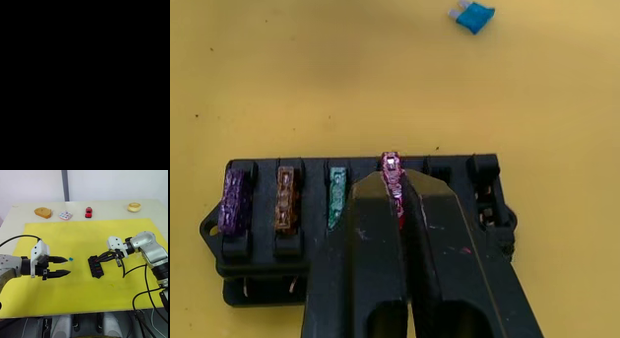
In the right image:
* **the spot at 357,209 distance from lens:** 7cm
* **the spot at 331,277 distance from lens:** 6cm
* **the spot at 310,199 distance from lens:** 13cm
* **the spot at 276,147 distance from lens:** 15cm
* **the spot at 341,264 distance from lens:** 7cm
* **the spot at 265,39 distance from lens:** 17cm
